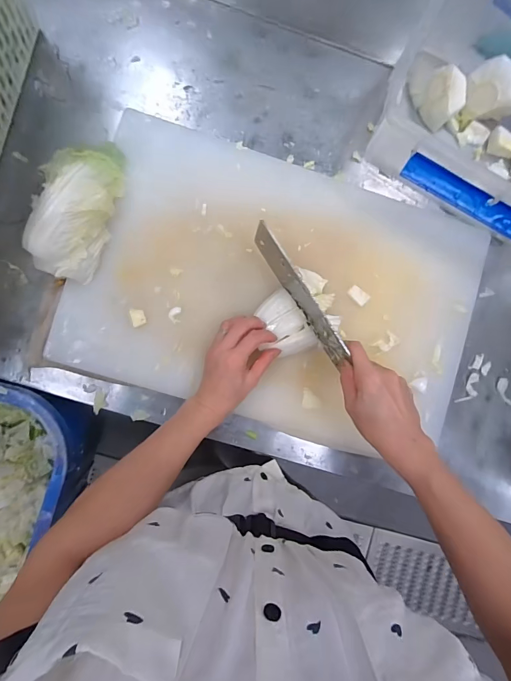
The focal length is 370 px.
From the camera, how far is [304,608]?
0.773 ft

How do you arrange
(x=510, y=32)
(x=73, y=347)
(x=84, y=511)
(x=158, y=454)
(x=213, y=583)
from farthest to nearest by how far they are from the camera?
(x=510, y=32) > (x=73, y=347) > (x=158, y=454) > (x=84, y=511) > (x=213, y=583)

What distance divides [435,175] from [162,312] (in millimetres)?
389

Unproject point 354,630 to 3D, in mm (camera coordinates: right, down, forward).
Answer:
(59, 174, 220)

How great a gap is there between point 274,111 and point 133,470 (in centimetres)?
50.5

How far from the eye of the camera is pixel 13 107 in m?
0.482

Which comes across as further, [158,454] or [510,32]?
[510,32]

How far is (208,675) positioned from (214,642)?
0.64 inches

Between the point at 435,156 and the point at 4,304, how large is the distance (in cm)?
58.2

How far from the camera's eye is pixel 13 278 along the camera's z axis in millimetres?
490

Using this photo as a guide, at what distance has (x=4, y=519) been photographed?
57.2cm

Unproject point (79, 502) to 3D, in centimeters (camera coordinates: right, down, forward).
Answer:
(-16.2, 15.0, 33.9)

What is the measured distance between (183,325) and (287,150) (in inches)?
11.59

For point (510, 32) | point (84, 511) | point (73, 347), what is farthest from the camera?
point (510, 32)

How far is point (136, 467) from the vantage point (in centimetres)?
36.7

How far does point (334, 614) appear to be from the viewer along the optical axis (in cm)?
23.1

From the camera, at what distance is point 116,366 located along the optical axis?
18.96 inches

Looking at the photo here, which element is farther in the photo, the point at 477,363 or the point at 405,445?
the point at 477,363

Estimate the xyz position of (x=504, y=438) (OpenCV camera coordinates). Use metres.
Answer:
(0.369, 0.146, 0.545)

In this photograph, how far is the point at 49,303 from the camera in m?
0.486

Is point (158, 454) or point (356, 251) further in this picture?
point (356, 251)

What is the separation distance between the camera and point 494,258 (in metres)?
0.552

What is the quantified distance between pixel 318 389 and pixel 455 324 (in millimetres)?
223
